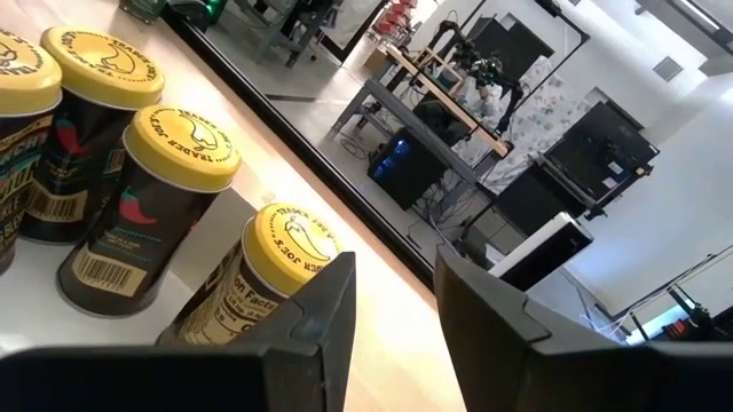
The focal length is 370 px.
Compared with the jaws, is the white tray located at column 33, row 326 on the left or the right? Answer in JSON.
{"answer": "left"}
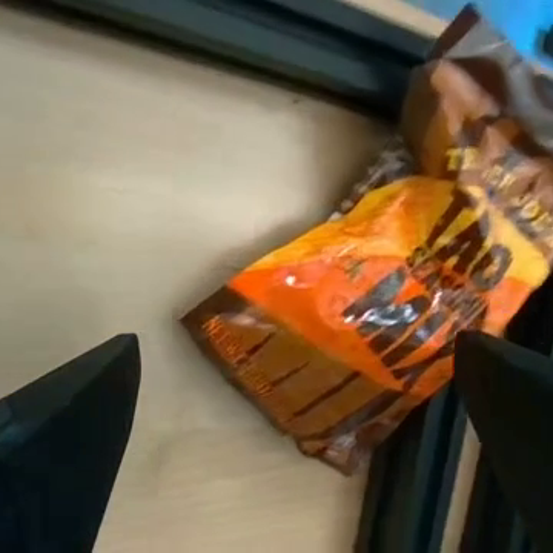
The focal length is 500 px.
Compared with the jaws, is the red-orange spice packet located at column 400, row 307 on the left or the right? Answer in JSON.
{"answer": "right"}
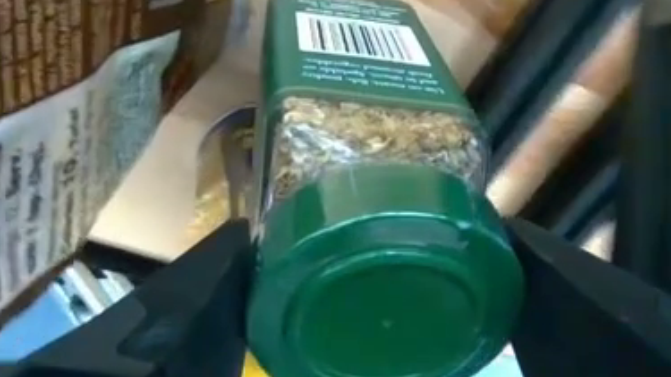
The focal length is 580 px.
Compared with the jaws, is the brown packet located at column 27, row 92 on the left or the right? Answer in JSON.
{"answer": "left"}
